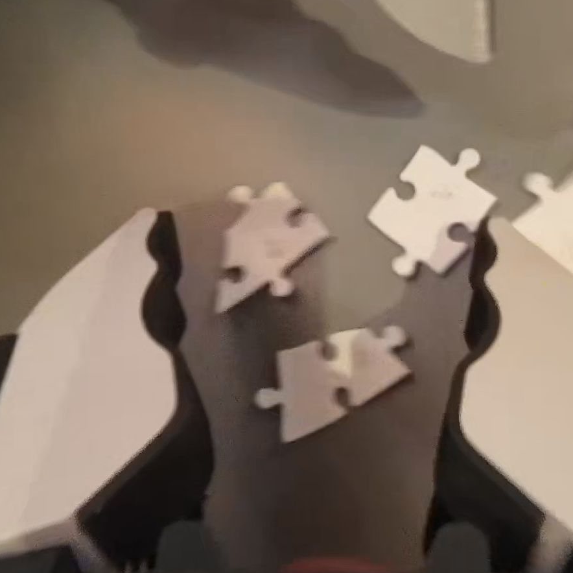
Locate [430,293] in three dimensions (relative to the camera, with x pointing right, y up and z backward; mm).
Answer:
(42, -1, -145)

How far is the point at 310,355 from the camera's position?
152mm

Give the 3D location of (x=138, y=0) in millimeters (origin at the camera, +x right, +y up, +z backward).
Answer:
(-50, 100, -181)

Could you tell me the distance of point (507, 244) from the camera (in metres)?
0.107

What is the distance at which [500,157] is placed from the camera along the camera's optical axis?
0.141 meters

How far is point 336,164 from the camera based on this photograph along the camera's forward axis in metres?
0.156

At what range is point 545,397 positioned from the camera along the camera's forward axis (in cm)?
7.5

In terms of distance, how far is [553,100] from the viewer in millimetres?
137

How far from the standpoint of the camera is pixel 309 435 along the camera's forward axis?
15.3 cm

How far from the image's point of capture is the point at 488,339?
3.60 inches

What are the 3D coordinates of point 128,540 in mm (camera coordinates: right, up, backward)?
(-19, -32, -70)

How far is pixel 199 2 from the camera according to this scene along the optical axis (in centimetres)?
17.4
